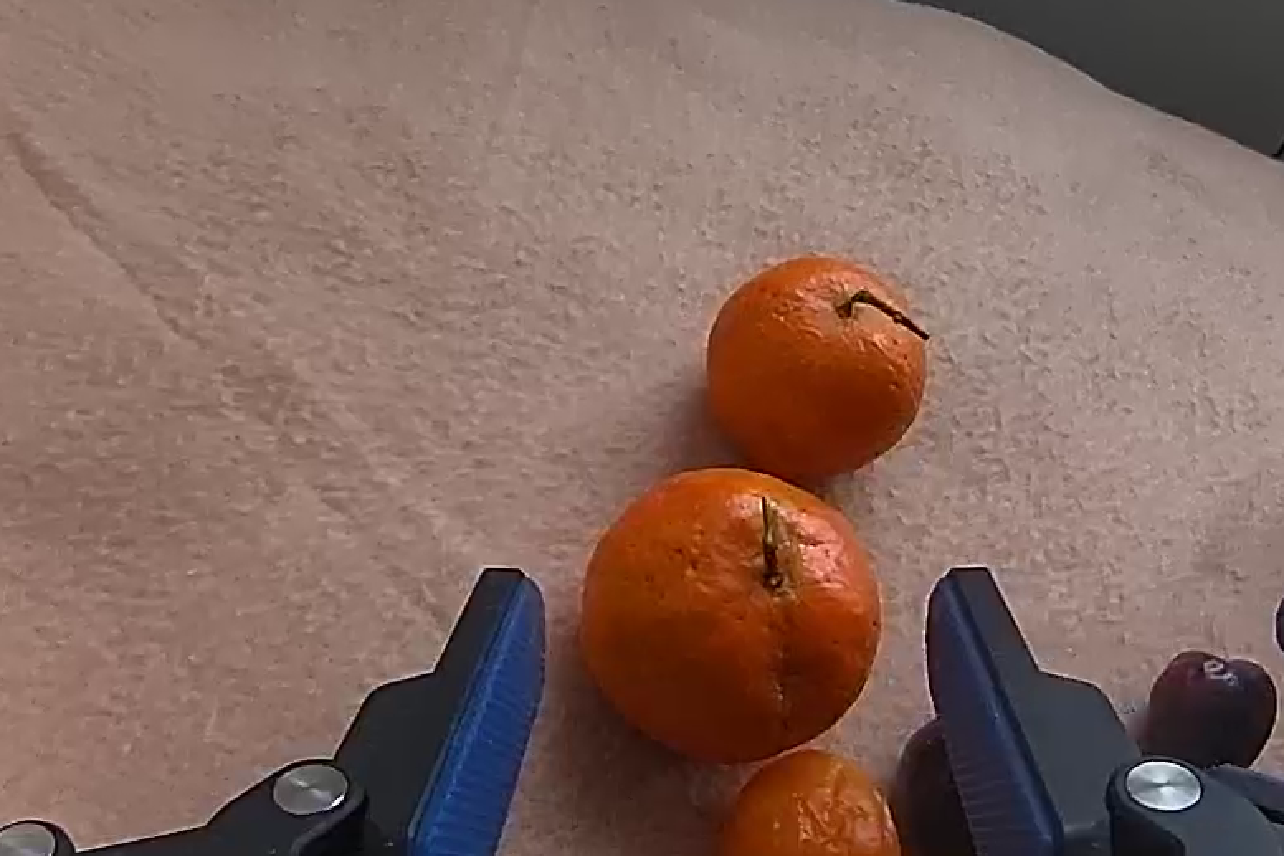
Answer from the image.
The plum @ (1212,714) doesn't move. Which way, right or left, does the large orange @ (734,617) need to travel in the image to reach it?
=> Right
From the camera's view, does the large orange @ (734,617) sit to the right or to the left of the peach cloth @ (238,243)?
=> Right
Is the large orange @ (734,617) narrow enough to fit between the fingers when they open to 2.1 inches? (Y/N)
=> Y
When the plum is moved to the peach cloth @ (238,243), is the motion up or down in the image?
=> Up
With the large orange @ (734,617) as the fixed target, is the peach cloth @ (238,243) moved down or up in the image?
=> Down
